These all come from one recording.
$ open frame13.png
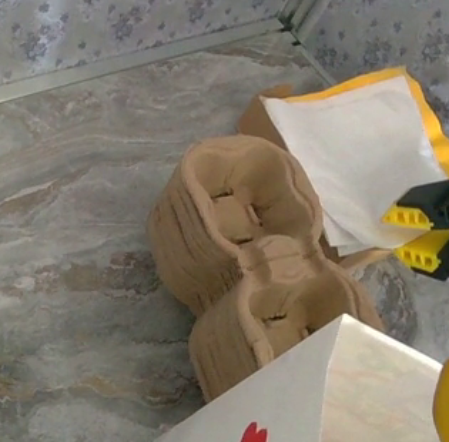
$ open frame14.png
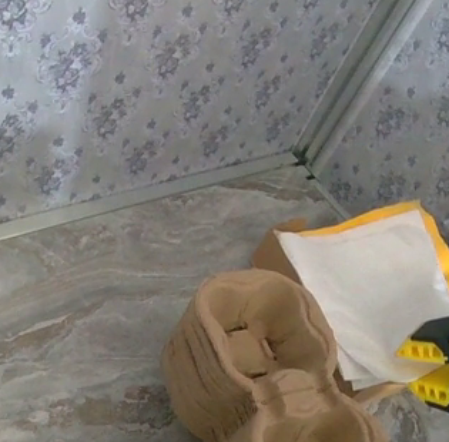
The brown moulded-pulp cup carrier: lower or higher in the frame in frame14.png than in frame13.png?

lower

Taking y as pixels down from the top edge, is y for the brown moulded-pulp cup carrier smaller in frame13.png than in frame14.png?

yes

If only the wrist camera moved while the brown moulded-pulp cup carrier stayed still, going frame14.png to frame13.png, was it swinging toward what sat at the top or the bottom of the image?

the bottom

